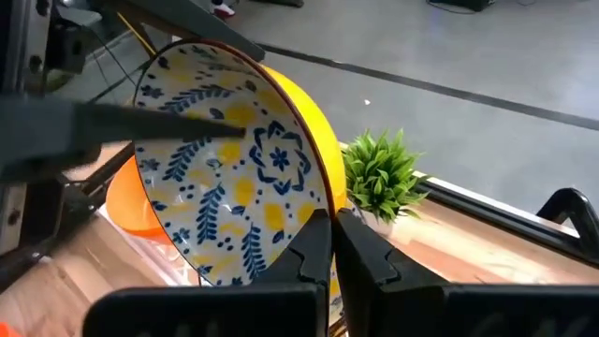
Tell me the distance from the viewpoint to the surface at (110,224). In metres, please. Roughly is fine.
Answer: 0.5
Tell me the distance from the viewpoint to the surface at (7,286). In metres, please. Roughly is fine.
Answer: 0.5
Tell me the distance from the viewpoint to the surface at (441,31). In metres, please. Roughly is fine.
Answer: 2.3
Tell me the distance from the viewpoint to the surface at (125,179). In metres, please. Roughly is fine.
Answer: 0.3
